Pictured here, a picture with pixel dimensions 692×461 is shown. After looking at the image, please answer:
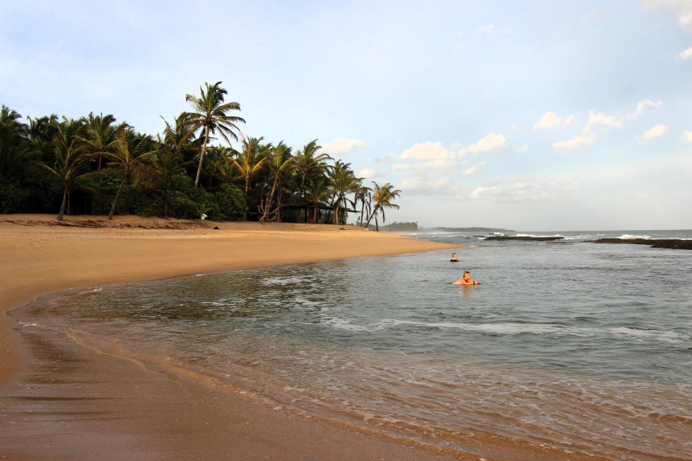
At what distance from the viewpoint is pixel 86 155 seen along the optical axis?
1038 inches

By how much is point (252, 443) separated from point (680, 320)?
8.42m

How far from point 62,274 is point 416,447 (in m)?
12.7

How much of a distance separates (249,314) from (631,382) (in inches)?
238

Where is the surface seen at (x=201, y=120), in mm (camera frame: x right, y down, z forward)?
(-11947, -9100, 36053)

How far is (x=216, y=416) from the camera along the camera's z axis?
3.51m

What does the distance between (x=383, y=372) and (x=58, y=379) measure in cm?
335

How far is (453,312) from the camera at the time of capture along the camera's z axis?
8.82 metres

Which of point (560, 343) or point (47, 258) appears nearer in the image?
point (560, 343)

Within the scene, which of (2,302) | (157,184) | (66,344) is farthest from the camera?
(157,184)

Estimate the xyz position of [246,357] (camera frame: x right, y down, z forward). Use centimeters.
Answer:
(-126, 159, 547)

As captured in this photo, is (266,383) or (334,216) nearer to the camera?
(266,383)

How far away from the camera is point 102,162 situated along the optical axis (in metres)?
32.9

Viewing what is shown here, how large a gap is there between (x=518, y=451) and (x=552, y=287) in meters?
10.5

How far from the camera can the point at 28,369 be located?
451 centimetres

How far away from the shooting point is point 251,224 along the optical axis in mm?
36290

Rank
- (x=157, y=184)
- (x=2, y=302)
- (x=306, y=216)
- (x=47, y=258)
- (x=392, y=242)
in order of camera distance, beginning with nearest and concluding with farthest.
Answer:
(x=2, y=302), (x=47, y=258), (x=157, y=184), (x=392, y=242), (x=306, y=216)

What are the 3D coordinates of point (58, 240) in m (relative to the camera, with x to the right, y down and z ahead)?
(-10.65, 0.36, 15.96)

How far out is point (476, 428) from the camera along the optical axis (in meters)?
3.49

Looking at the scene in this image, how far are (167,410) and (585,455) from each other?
126 inches

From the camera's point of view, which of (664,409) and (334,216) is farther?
(334,216)

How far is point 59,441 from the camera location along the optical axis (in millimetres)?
2886

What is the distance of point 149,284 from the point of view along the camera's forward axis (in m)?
12.2
